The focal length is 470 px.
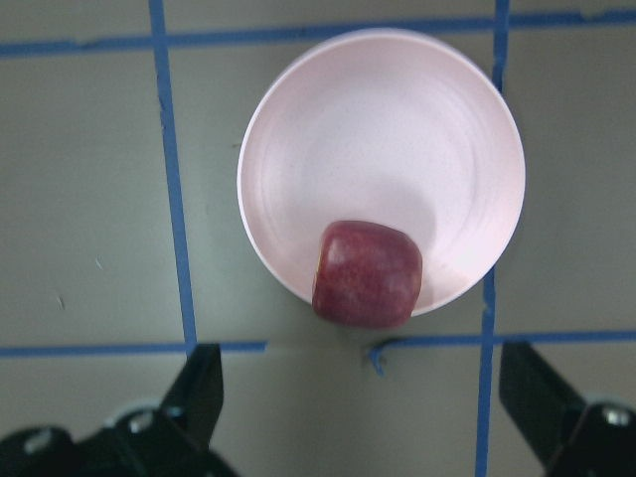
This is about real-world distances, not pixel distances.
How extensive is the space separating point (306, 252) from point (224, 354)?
11.6cm

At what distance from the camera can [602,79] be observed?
0.33 meters

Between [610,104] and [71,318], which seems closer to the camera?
[610,104]

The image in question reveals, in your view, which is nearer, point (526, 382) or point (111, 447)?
point (111, 447)

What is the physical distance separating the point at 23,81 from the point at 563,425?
1.290ft

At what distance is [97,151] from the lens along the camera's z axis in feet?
1.15

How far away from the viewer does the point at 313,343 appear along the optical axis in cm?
38.3

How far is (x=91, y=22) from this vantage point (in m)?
0.33

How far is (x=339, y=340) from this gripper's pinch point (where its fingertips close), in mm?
228

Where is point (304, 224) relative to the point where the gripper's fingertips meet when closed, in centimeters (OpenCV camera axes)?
(-2.8, -4.8, 19.3)

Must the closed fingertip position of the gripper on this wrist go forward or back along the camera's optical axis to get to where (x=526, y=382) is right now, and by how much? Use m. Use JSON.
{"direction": "back", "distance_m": 0.033}

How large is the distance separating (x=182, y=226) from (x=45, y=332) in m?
0.15

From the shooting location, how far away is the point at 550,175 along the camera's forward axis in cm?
34.4

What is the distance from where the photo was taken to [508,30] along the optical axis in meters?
0.32

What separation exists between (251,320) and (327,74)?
0.20m

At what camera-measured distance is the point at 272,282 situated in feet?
1.22

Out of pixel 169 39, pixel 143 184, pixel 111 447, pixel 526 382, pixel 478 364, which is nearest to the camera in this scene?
pixel 111 447

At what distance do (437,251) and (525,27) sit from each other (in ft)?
0.55

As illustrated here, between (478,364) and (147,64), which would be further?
(478,364)

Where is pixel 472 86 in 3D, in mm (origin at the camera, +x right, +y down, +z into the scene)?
(97, -99, 309)

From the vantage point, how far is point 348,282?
289 mm

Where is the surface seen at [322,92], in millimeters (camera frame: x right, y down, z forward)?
(-3, -101, 326)

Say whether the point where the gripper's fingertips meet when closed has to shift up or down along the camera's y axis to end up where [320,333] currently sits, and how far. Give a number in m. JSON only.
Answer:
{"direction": "down", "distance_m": 0.041}

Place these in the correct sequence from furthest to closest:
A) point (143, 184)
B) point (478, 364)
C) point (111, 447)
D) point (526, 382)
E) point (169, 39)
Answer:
point (478, 364) → point (143, 184) → point (169, 39) → point (526, 382) → point (111, 447)

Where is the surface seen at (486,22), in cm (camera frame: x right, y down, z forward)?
(11.1, -14.8, 32.0)

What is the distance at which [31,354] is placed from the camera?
39.3 centimetres

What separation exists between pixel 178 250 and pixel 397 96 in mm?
204
